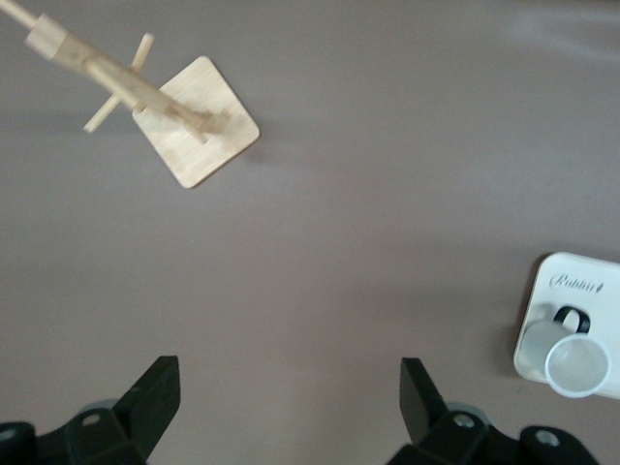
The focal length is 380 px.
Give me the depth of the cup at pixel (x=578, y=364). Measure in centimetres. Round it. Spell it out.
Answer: fifty-nine centimetres
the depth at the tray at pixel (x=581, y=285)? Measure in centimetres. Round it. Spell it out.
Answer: sixty-two centimetres
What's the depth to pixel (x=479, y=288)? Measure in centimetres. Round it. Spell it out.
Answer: sixty-three centimetres
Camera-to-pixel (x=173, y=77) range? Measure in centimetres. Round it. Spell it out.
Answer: sixty-two centimetres
